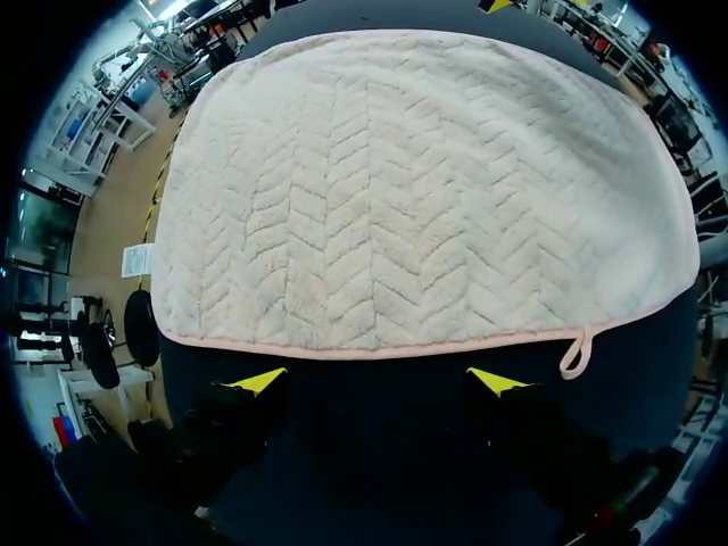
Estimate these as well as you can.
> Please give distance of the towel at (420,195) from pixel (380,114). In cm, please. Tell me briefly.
~7.4 cm
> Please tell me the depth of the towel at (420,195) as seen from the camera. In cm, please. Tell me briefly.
Looks like 13.3 cm.
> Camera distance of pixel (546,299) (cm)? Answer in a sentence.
That's 11.9 cm.
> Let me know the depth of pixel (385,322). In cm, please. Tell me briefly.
Around 12.6 cm.
